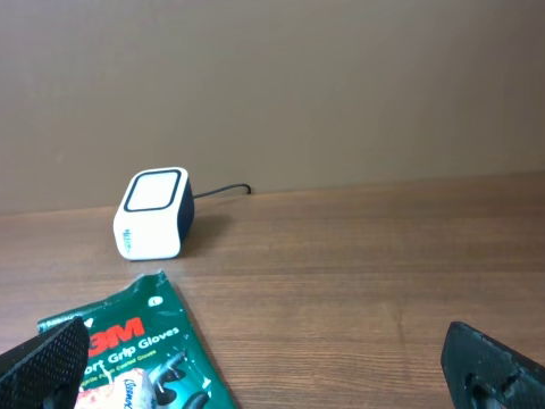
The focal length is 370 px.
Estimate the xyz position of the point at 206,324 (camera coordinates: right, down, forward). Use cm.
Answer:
(-6.7, 12.0, 36.9)

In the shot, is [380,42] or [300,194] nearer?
[380,42]

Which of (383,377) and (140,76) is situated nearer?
(383,377)

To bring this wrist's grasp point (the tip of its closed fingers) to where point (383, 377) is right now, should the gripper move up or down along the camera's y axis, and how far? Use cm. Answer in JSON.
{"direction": "down", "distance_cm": 10.2}

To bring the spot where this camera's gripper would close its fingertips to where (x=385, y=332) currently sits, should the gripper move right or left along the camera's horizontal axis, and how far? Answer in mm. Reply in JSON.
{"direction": "right", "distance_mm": 103}

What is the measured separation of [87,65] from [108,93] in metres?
0.050

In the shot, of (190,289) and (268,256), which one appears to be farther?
(268,256)

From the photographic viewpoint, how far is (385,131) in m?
0.575

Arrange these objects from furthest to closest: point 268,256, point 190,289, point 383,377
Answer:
point 268,256 → point 190,289 → point 383,377

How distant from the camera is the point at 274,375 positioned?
0.305 m

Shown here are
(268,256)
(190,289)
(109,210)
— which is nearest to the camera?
(190,289)

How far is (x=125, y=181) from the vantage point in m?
0.657

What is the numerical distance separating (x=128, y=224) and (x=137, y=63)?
259mm

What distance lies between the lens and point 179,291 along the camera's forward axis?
1.385ft

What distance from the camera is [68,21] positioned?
540 mm

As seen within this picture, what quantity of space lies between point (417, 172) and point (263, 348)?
0.404 metres

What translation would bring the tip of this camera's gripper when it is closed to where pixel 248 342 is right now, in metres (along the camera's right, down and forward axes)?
(-0.021, 0.094, 0.247)

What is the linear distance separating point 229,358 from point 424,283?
211 mm

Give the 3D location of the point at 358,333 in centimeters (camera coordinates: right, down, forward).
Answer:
(7.8, 11.7, 33.5)

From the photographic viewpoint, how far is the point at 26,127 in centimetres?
62.6

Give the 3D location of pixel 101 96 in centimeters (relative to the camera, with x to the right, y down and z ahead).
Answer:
(-27.7, -17.6, 58.9)

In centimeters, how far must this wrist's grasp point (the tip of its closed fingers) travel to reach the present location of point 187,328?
27.5

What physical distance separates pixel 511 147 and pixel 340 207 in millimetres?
282

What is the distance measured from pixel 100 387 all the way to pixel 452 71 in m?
0.571

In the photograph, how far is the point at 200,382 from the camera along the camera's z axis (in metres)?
0.289

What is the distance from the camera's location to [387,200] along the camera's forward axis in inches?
21.97

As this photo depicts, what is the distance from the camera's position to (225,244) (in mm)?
504
